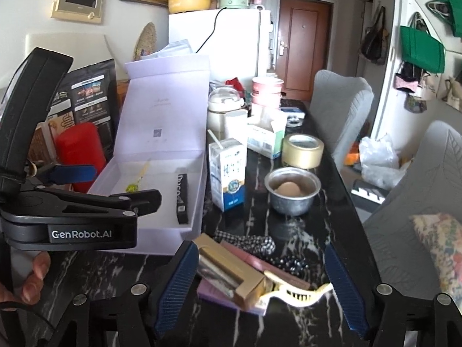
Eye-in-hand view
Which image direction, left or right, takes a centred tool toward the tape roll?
Right
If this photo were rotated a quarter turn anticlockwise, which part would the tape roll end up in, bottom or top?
Top
